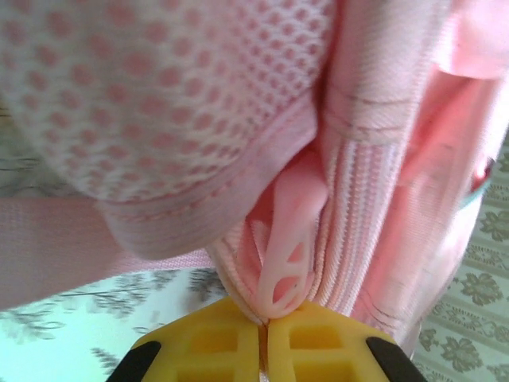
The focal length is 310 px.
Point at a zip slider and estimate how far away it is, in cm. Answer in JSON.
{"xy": [308, 191], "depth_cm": 6.5}
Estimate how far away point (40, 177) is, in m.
0.082
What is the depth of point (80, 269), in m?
0.093
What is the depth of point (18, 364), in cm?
9.0
